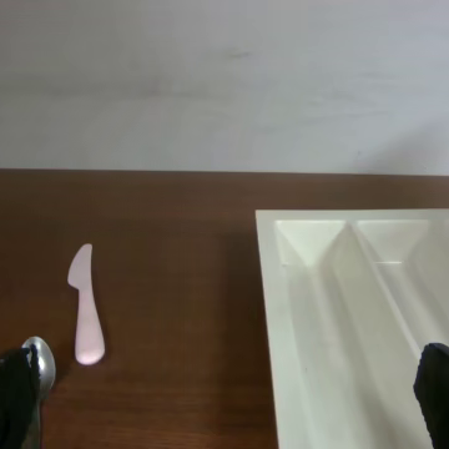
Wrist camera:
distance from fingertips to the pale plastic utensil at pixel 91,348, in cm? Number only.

24.4

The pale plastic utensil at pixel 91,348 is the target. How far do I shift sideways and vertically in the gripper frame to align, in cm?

left 10.5, then down 14.7

